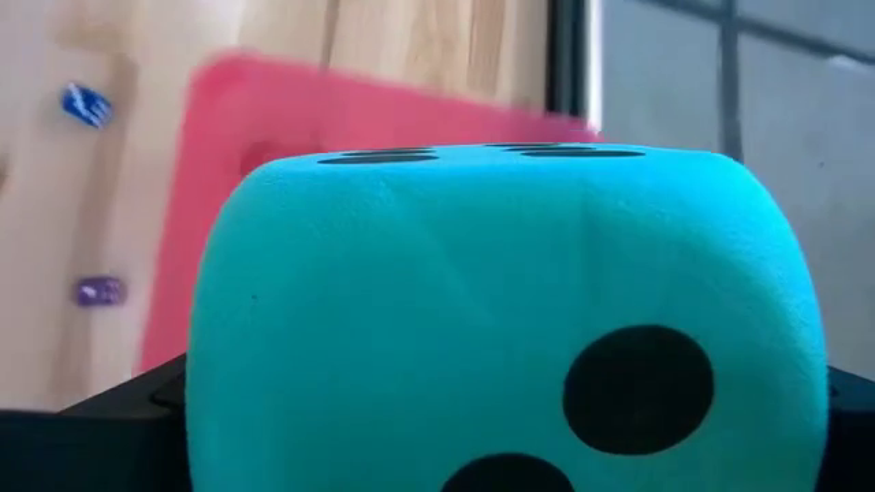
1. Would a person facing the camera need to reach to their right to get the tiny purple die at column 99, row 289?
yes
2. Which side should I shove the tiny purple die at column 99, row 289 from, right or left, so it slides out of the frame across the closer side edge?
right
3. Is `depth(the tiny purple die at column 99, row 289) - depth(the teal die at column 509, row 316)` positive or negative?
positive
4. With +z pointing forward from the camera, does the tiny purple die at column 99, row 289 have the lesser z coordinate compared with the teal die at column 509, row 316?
no
